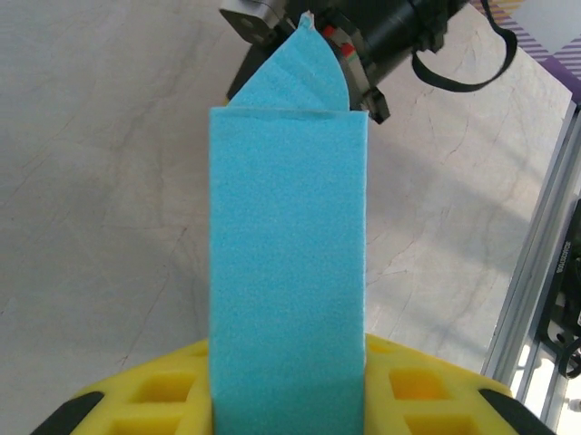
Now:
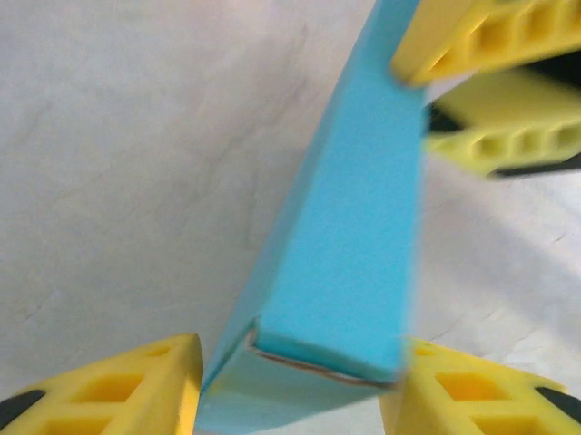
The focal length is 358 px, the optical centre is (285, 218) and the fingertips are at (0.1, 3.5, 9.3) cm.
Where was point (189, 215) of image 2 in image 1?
[106, 207]
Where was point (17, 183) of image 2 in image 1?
out of view
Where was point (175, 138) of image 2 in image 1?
[77, 133]
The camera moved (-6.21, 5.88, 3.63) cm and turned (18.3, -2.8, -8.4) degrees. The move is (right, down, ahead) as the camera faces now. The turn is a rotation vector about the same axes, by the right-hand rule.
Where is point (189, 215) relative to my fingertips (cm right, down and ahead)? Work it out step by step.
Match in image 1: (106, 207)
Lens distortion: small
Corrected for the turn = (106, 207) rotated by (-18.3, 2.8, 8.4) degrees = (118, 297)
Disparity in y = 297 - 215 = 82 px
Pixels from centre = 297 - 218 = 79 px
Depth = (focal length · move down - pixels from centre · move ahead) / disparity = (358 · 5.88 - 79 · 3.63) / 82 = (2105.04 - 286.77) / 82 = 1818.27 / 82 = 22.2 cm
Right of the camera = (x - centre x) · depth / focal length = (189 - 285) · 22.2 / 358 = -6.0 cm
Down from the camera = (y - centre y) · depth / focal length = (215 - 218) · 22.2 / 358 = -0.2 cm
From the fingertips = (right, down, depth) - fingertips = (-6.0, -0.2, 22.2) - (0.1, 3.5, 9.3) = (-6.1, -3.7, 12.9) cm
Between the fingers? no
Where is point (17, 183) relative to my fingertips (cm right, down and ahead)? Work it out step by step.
Match in image 1: out of view, so can't triangulate
Estimated depth ≈ 19.4 cm
Right of the camera ≈ -14.7 cm
Down from the camera ≈ -1.9 cm
From the fingertips = (right, down, depth) - fingertips = (-14.7, -1.9, 19.4) - (0.1, 3.5, 9.3) = (-14.8, -5.4, 10.1) cm
Between the fingers? no
